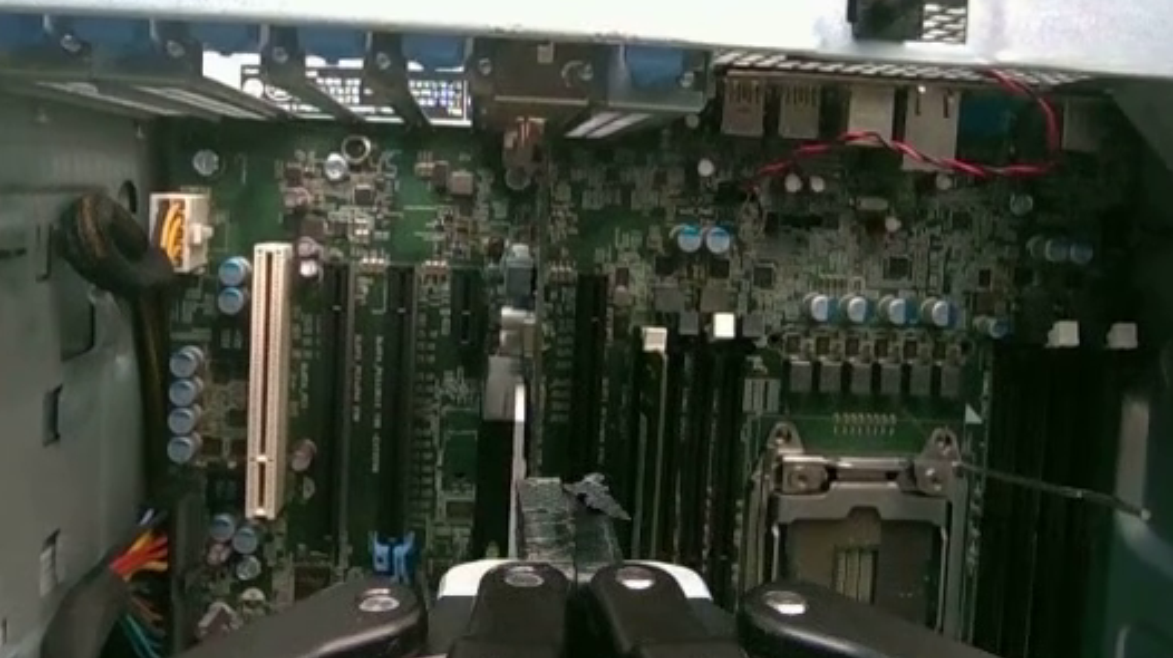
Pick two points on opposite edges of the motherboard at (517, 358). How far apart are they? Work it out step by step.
Actual size ≈ 27.3 cm
Opposite edges: (171, 359), (994, 357)
Size in pixels = √((994 - 171)² + (359 - 357)²) = 823 px
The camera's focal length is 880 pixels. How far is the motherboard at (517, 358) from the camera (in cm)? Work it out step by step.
Distance = focal length × actual size / size in pixels = 880 × 27.3 / 823 = 29.2 cm
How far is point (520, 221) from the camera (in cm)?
28.7
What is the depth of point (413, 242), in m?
0.286
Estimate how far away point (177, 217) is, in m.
0.259
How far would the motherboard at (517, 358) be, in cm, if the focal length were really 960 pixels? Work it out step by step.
Distance = focal length × actual size / size in pixels = 960 × 27.3 / 823 = 31.8 cm
